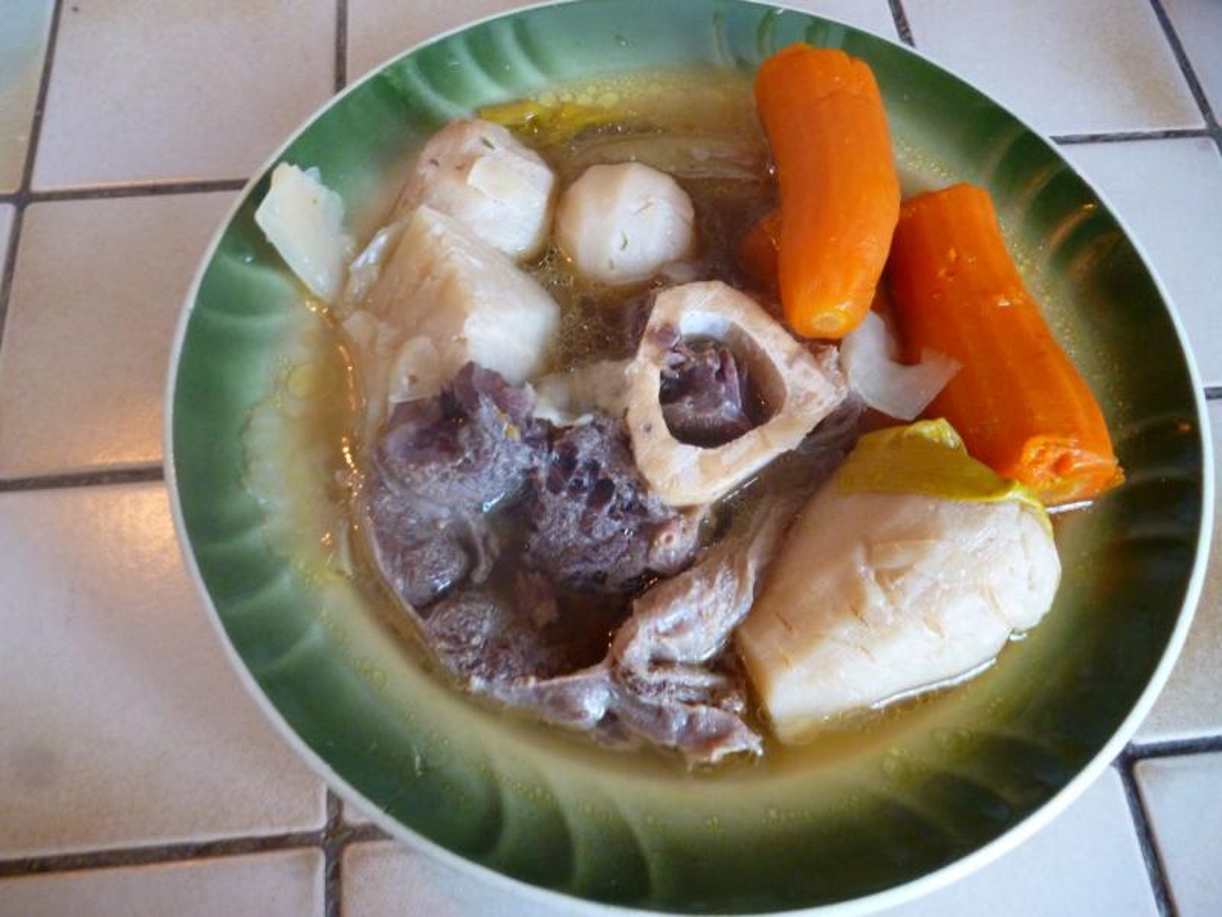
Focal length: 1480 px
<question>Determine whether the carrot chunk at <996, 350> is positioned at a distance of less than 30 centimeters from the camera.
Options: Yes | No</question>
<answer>No</answer>
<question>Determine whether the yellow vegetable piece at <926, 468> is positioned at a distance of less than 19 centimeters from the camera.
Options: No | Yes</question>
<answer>No</answer>
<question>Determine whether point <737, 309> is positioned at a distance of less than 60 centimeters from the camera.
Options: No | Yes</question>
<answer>Yes</answer>
